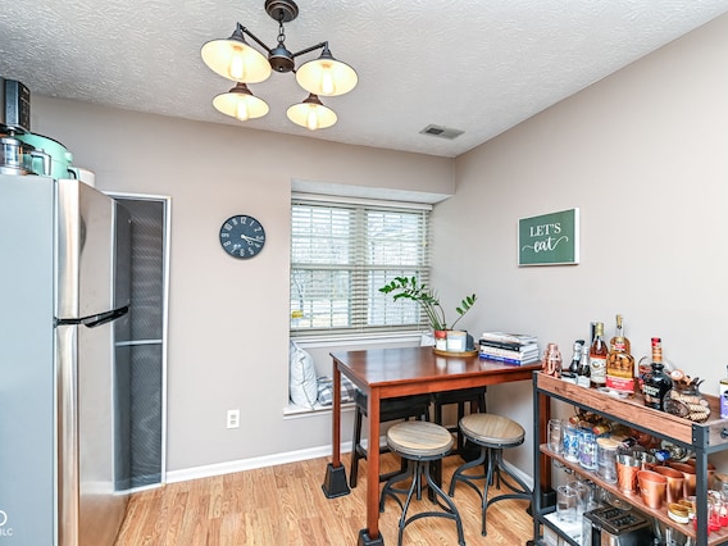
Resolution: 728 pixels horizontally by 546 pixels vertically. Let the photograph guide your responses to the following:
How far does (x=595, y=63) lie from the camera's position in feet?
5.95

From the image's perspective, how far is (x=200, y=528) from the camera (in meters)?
2.02

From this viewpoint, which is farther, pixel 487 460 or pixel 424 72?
pixel 487 460

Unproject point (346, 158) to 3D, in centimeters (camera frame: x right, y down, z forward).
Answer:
(-14, -93, 294)

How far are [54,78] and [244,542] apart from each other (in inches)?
107

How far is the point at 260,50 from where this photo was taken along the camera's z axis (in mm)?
1719

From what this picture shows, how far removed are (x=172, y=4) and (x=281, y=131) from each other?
4.24 feet

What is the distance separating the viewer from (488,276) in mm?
2803

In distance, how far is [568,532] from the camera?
173 cm

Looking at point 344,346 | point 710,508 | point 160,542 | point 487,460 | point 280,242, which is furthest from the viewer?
point 344,346

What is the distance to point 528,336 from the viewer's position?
7.92 ft

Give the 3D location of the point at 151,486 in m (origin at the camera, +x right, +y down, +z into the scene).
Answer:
(-1.39, 1.40, 2.38)

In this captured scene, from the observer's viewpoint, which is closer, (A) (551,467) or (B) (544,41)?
(B) (544,41)

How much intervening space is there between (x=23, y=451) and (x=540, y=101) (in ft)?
9.88

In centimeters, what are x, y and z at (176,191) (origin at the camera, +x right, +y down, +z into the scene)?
(-128, -56, 247)

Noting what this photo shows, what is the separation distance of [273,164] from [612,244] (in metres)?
2.25

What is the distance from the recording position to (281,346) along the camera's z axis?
2733 millimetres

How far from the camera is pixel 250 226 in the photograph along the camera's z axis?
8.65 feet

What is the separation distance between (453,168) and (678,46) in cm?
176

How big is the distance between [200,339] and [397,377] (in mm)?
1462

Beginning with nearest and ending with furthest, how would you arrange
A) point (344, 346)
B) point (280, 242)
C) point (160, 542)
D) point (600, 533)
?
point (600, 533)
point (160, 542)
point (280, 242)
point (344, 346)

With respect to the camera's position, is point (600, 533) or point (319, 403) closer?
point (600, 533)

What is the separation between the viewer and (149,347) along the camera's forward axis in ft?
7.77
